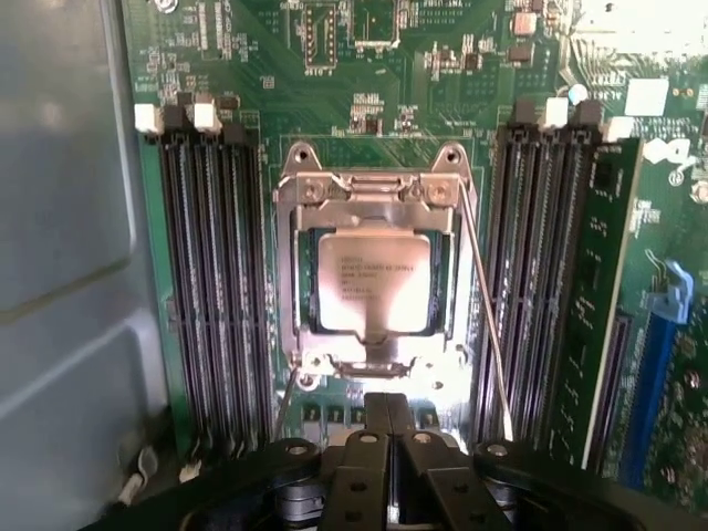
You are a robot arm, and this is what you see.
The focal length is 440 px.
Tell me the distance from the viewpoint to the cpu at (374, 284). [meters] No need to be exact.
Around 0.17 m.

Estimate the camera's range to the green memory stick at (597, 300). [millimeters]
Looks like 148 mm.

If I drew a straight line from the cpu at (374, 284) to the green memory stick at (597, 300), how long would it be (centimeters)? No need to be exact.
Estimated: 8 cm.

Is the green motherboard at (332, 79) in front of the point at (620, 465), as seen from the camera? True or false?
true

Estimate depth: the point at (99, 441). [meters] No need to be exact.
Its depth is about 0.15 m.

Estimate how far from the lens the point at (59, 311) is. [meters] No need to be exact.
Its depth is about 0.13 m.

